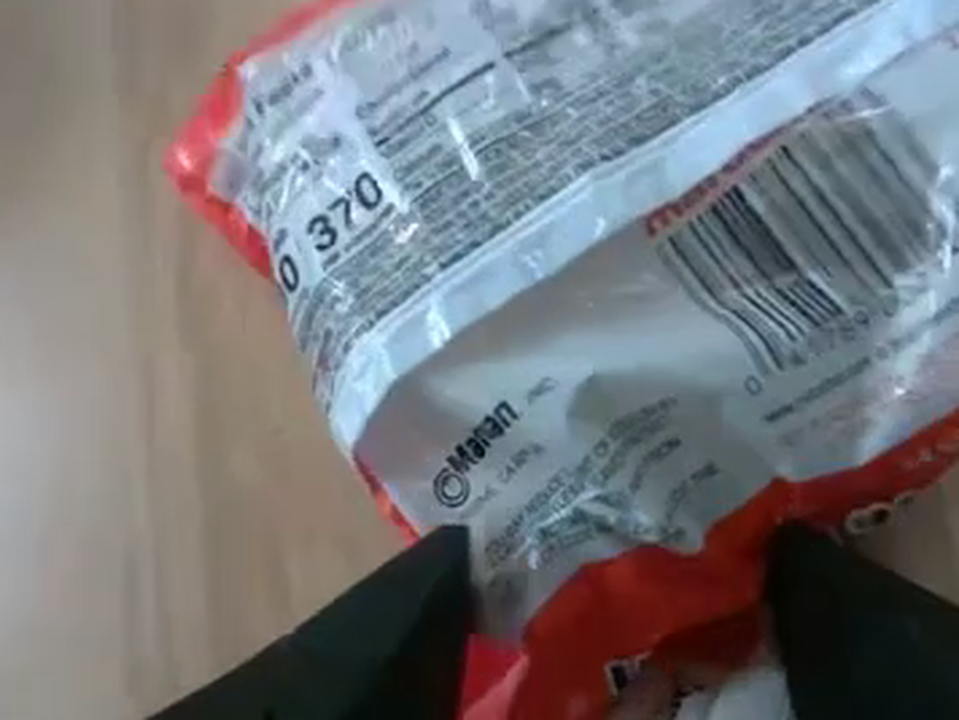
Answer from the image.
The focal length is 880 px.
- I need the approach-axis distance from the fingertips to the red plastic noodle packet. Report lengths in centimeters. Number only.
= 1.4
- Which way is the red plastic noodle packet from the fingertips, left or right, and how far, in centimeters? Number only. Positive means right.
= 0.7
